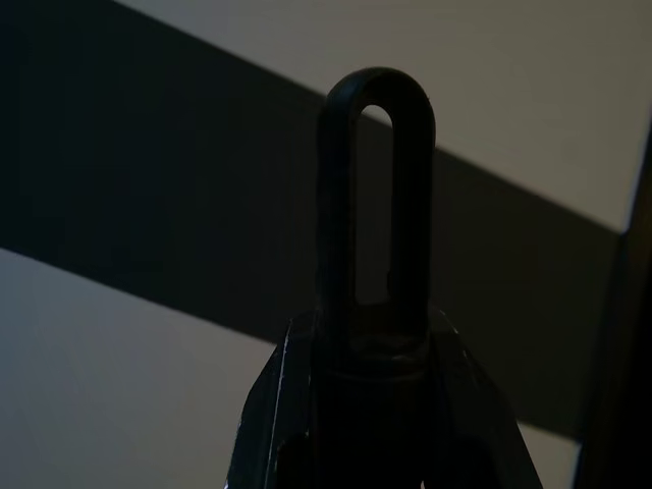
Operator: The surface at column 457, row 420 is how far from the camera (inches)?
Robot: 2.6 in
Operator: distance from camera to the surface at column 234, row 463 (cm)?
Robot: 6.1 cm
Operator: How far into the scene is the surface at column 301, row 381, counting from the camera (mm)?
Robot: 71 mm
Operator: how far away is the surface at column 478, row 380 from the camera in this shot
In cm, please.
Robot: 7.2 cm
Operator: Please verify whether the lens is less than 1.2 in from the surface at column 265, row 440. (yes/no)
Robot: no
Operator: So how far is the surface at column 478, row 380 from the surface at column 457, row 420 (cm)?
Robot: 1.0 cm
